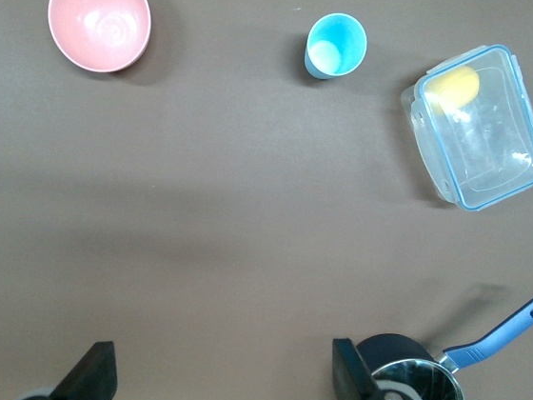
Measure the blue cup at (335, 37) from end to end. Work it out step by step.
Actual size ≈ 8.6 cm
Opposite edges: (335, 13), (335, 76)
Size in pixels = 76 - 13 = 63 px
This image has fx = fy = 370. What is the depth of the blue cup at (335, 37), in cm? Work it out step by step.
Depth = focal length · actual size / size in pixels = 370 · 8.6 / 63 = 50.5 cm
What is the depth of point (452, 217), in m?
0.588
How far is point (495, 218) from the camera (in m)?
0.589
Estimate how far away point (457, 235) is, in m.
0.594
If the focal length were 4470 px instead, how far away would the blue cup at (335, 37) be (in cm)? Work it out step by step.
Depth = focal length · actual size / size in pixels = 4470 · 8.6 / 63 = 610.2 cm
